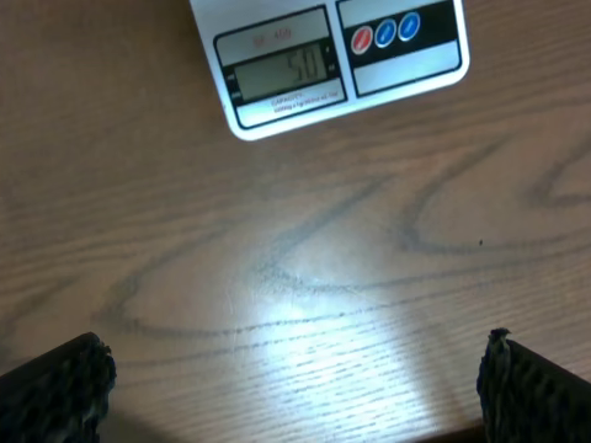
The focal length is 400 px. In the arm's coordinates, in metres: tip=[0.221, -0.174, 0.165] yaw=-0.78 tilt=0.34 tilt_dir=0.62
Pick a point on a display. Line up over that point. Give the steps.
Display: at (277, 75)
Going straight down, the gripper lands at: (282, 239)
Gap right in the image ≈ -0.004 m
Gap up in the image ≈ 0.101 m
Image right, in the arm's axes = (cos(yaw), sin(yaw)) = (cos(-0.78), sin(-0.78)) = (0.711, -0.703)
Image up, in the arm's axes = (-sin(yaw), cos(yaw)) = (0.703, 0.711)
Move = gap right × image right + gap up × image up = -0.004 × (0.711, -0.703) + 0.101 × (0.703, 0.711) = (0.068, 0.075) m
Goal = tip + move = (0.221, -0.174) + (0.068, 0.075) = (0.289, -0.099) m
Length of the move = √(0.068² + 0.075²) = 0.101 m
Lined up already (within 0.02 m)? 0.101 ≥ 0.02, so no
